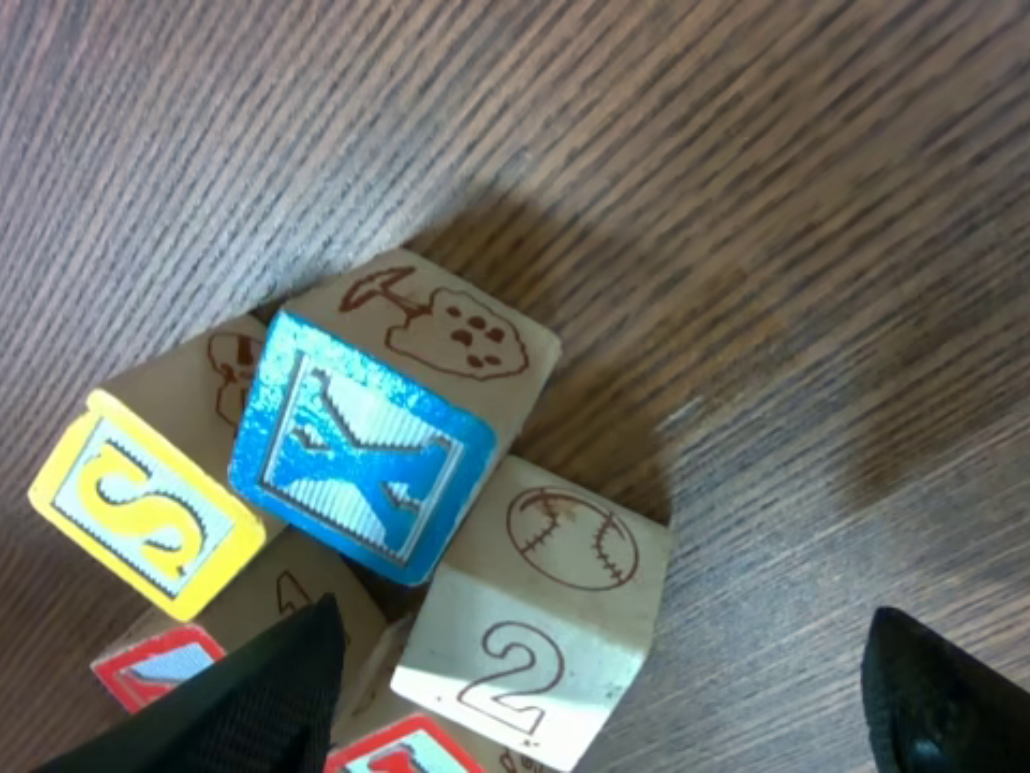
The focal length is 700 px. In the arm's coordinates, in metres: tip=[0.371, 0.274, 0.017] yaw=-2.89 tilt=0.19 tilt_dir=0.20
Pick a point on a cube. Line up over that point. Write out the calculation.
Cube: pixel (526, 653)
Going straight down, the gripper lands at: (601, 640)
Error right in the image ≈ -0.009 m
Error up in the image ≈ -0.001 m
Image right, in the arm's axes = (cos(yaw), sin(yaw)) = (cos(-2.89), sin(-2.89)) = (-0.969, -0.249)
Image up, in the arm's axes = (-sin(yaw), cos(yaw)) = (0.249, -0.969)
Move = error right * image right + error up * image up = -0.009 * (-0.969, -0.249) + (-0.001) * (0.249, -0.969) = (0.008, 0.003) m
New position = tip + move = (0.371, 0.274) + (0.008, 0.003) = (0.379, 0.277) m
Length of the move = sqrt(0.008^2 + 0.003^2) = 0.009 m
Lined up before moving (within 0.02 m)? 0.009 < 0.02, so yes
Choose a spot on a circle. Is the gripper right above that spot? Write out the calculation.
Circle: pixel (574, 540)
Going straight down, the gripper lands at: (601, 640)
Error right in the image ≈ -0.006 m
Error up in the image ≈ 0.008 m
Image right, in the arm's axes = (cos(yaw), sin(yaw)) = (cos(-2.89), sin(-2.89)) = (-0.969, -0.249)
Image up, in the arm's axes = (-sin(yaw), cos(yaw)) = (0.249, -0.969)
Move = error right * image right + error up * image up = -0.006 * (-0.969, -0.249) + 0.008 * (0.249, -0.969) = (0.008, -0.006) m
New position = tip + move = (0.371, 0.274) + (0.008, -0.006) = (0.379, 0.268) m
Length of the move = sqrt(0.008^2 + (-0.006)^2) = 0.010 m
Lined up (within 0.02 m)? 0.010 < 0.02, so yes
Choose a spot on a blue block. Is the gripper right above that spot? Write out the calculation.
Blue block: pixel (363, 458)
Going straight down, the gripper lands at: (601, 640)
Error right in the image ≈ -0.028 m
Error up in the image ≈ 0.028 m
Image right, in the arm's axes = (cos(yaw), sin(yaw)) = (cos(-2.89), sin(-2.89)) = (-0.969, -0.249)
Image up, in the arm's axes = (-sin(yaw), cos(yaw)) = (0.249, -0.969)
Move = error right * image right + error up * image up = -0.028 * (-0.969, -0.249) + 0.028 * (0.249, -0.969) = (0.034, -0.020) m
New position = tip + move = (0.371, 0.274) + (0.034, -0.020) = (0.405, 0.254) m
Length of the move = sqrt(0.034^2 + (-0.020)^2) = 0.039 m
Lined up (within 0.02 m)? 0.039 >= 0.02, so no
